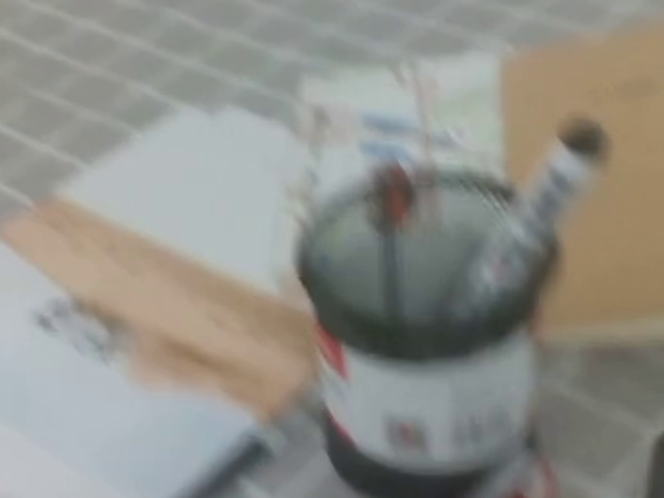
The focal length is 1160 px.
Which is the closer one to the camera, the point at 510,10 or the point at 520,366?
the point at 520,366

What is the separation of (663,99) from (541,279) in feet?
0.67

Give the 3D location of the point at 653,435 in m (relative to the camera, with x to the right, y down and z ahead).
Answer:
(0.124, 0.072, 0.453)

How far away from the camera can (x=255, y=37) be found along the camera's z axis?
73.8cm

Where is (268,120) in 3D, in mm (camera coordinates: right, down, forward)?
(-36, -73, 659)

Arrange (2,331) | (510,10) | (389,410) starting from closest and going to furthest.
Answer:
(389,410) < (2,331) < (510,10)

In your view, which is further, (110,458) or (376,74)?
(376,74)

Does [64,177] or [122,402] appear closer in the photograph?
[122,402]

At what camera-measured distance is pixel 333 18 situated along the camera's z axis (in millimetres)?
750

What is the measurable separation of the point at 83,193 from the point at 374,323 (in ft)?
0.91

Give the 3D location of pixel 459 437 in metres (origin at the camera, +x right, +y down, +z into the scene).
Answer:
(0.046, 0.068, 0.417)

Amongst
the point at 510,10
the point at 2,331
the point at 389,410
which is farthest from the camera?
the point at 510,10

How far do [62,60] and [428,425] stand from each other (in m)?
0.42

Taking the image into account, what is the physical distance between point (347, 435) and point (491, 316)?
8.2 cm

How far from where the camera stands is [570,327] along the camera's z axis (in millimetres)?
485

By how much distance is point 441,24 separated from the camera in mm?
730

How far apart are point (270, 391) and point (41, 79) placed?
32.3 cm

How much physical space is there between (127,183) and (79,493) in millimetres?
214

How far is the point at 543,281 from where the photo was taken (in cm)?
40.3

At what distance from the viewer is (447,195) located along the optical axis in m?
0.44

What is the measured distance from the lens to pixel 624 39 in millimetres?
611

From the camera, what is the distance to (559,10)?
0.73 m

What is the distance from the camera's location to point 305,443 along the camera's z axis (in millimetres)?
468
